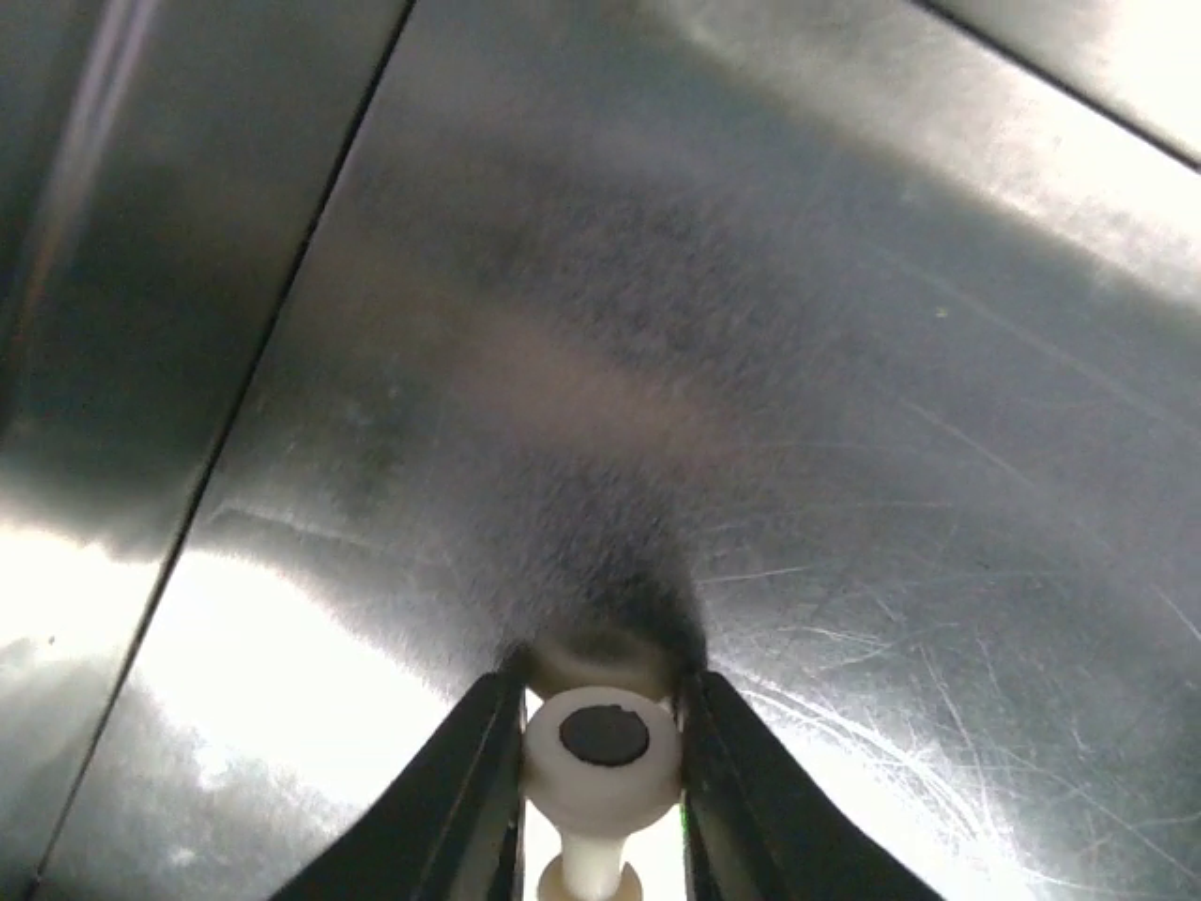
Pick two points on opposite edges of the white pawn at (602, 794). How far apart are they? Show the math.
Physical span ≈ 1.7 cm
Opposite edges: (526, 794), (678, 794)
Span in the image = 678 - 526 = 152 px
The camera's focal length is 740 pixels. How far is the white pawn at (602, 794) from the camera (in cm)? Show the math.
Depth = focal length * physical span / span in the image = 740 * 1.7 / 152 = 8.3 cm
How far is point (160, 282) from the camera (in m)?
0.088
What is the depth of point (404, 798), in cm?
6.3
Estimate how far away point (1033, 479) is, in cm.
9.1
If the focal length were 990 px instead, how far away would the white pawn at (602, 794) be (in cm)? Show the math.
Depth = focal length * physical span / span in the image = 990 * 1.7 / 152 = 11.1 cm
